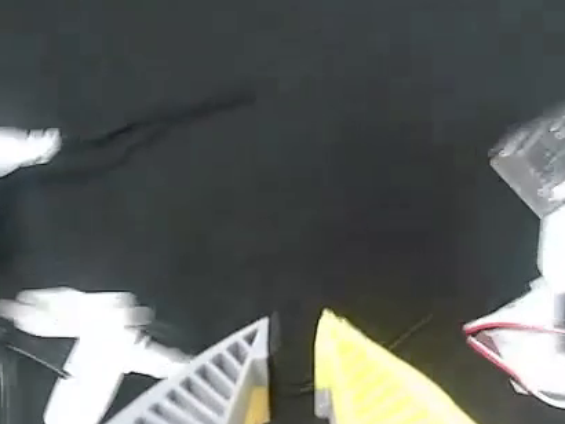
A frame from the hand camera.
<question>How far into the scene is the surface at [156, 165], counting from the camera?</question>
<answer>0.353 m</answer>
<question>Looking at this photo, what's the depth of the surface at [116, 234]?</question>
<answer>0.338 m</answer>
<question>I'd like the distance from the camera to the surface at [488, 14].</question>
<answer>0.424 m</answer>
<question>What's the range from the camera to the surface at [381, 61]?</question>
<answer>0.397 m</answer>
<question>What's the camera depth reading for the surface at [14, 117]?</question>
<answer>0.348 m</answer>
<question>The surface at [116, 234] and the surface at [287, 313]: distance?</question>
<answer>0.101 m</answer>
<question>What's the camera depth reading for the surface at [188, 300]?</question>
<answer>0.333 m</answer>
